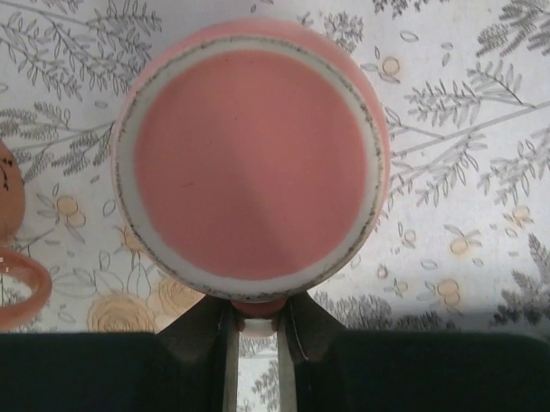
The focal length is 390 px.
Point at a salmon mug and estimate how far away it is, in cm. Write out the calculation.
Location: (251, 133)
Opposite edges: (177, 44), (329, 276)
Size in pixels = sqrt((329 - 177)^2 + (276 - 44)^2) = 277 px
Actual size ≈ 5.7 cm
Distance = focal length * actual size / size in pixels = 390 * 5.7 / 277 = 8.0 cm
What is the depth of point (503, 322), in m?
0.21
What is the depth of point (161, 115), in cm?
7.6
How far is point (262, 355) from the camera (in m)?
0.22
